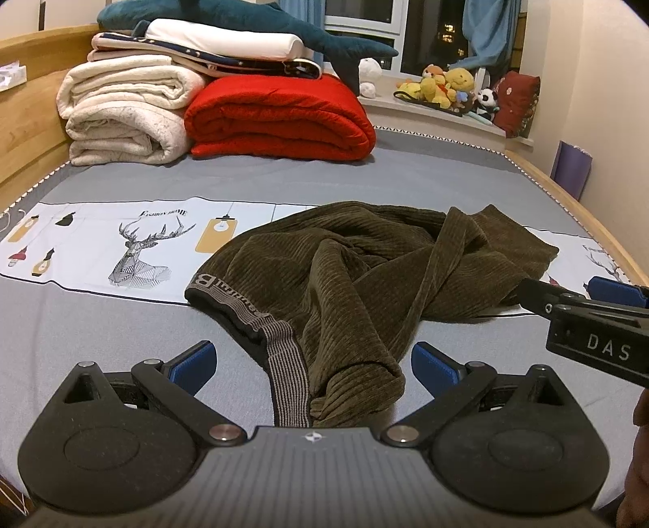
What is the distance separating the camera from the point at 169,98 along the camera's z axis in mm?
771

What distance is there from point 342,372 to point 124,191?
77.0 centimetres

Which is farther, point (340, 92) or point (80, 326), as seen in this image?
point (340, 92)

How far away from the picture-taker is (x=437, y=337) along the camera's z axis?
40.6cm

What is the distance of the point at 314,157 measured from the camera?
904 millimetres

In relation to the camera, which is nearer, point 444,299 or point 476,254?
point 444,299

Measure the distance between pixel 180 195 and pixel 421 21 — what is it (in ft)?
6.89

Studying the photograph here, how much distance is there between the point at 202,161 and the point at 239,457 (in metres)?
0.96

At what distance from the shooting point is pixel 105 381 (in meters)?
0.07

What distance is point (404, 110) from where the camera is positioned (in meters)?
1.27

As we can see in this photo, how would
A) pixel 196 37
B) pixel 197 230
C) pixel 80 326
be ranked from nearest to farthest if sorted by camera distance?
pixel 80 326 → pixel 197 230 → pixel 196 37

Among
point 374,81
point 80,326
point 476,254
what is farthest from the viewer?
point 374,81

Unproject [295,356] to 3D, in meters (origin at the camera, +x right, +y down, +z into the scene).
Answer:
(-0.024, 0.101, 0.348)

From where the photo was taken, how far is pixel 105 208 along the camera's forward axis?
626 millimetres

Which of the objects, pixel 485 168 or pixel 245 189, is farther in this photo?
pixel 485 168

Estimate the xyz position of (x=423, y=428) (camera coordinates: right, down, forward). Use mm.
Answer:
(25, 37, 61)

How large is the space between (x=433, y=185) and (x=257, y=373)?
76.4cm

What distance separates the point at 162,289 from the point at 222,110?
0.60 metres

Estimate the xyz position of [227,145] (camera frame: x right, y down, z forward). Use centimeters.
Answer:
(-27.9, -39.6, 87.1)

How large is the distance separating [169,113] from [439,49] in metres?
1.93

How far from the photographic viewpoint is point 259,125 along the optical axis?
2.706 feet

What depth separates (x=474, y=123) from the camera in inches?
49.84

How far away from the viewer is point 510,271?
450mm
